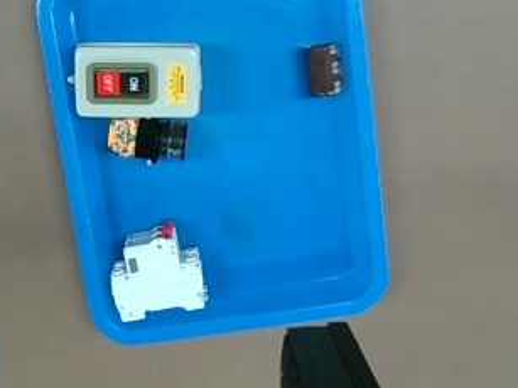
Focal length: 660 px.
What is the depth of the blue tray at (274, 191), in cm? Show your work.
Actual size ≈ 26.1 cm
Edge pixels: (63, 160), (372, 117)
Size in the image = √((372 - 63)² + (160 - 117)²) = 312 px
Distance from the camera = focal length × actual size / size in the image = 660 × 26.1 / 312 = 55.2 cm
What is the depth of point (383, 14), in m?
0.558
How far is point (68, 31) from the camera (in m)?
0.547
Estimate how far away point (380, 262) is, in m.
0.564
